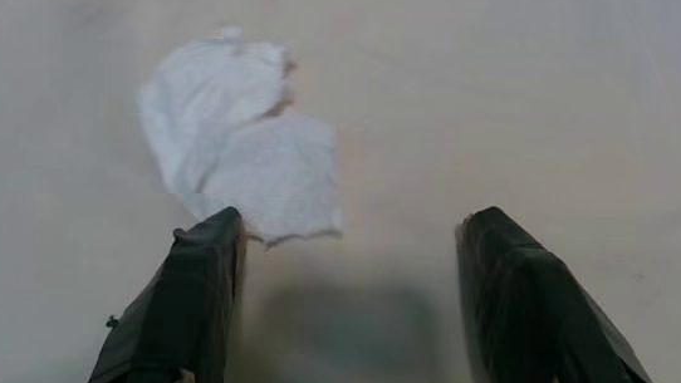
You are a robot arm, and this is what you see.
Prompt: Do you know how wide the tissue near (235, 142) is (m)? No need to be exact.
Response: about 0.04 meters

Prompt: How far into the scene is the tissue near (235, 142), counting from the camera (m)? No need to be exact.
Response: about 0.12 meters

